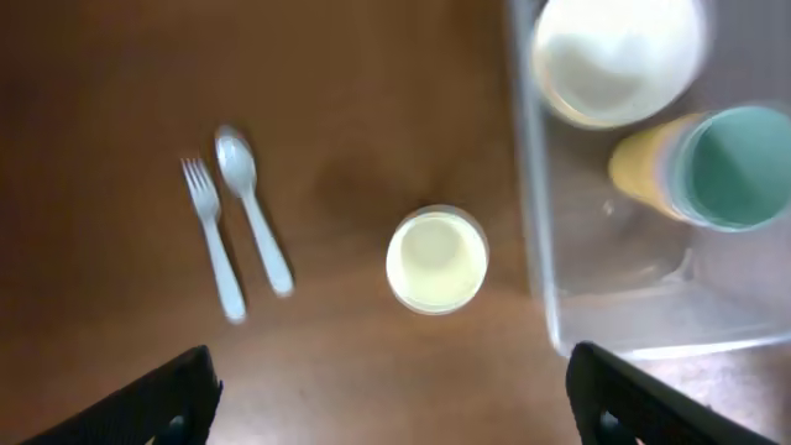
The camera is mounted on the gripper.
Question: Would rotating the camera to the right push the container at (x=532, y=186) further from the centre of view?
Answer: no

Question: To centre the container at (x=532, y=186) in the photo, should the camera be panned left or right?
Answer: right

